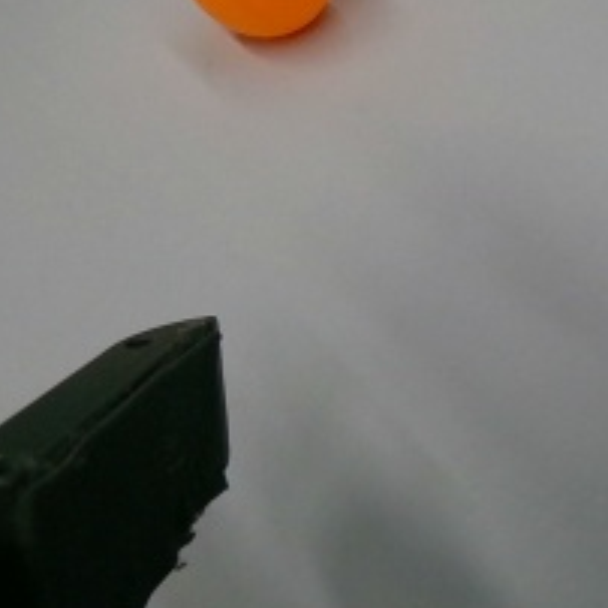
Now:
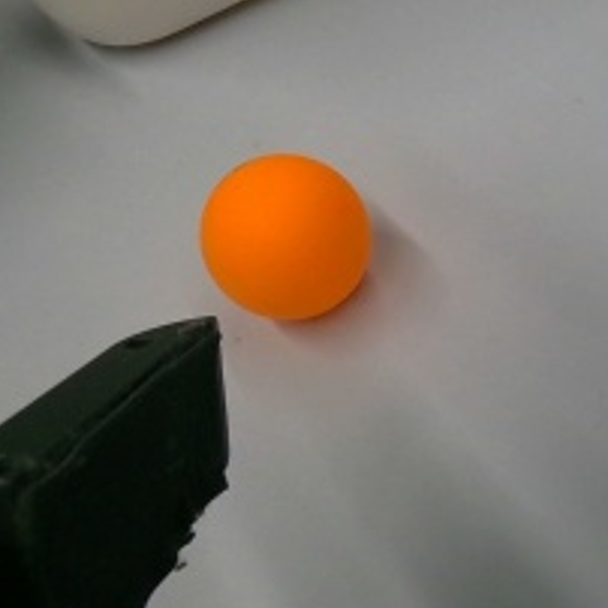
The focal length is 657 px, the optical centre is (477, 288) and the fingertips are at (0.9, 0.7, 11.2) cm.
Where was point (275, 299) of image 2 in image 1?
[243, 14]
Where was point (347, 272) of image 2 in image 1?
out of view
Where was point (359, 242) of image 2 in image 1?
out of view
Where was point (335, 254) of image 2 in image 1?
out of view
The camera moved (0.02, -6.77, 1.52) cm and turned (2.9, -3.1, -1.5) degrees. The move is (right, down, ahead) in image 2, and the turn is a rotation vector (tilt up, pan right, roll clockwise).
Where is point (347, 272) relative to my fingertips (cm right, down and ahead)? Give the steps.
Match in image 1: out of view, so can't triangulate
Estimated depth ≈ 15.4 cm
Right of the camera = (x − centre x) × depth / focal length = (347 − 477) × 15.4 / 657 = -3.0 cm
Down from the camera = (y − centre y) × depth / focal length = (272 − 288) × 15.4 / 657 = -0.4 cm
Offset = (right, down, depth) − fingertips = (-3.0, -0.4, 15.4) − (0.9, 0.7, 11.2) = (-3.9, -1.1, 4.2) cm
Is that point where the fingertips would close? no
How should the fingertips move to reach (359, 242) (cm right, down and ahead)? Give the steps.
Match in image 1: out of view, so can't triangulate
Estimated depth ≈ 15.5 cm
Right of the camera = (x − centre x) × depth / focal length = (359 − 477) × 15.5 / 657 = -2.8 cm
Down from the camera = (y − centre y) × depth / focal length = (242 − 288) × 15.5 / 657 = -1.1 cm
Offset = (right, down, depth) − fingertips = (-2.8, -1.1, 15.5) − (0.9, 0.7, 11.2) = (-3.7, -1.8, 4.3) cm
Is that point where the fingertips would close? no
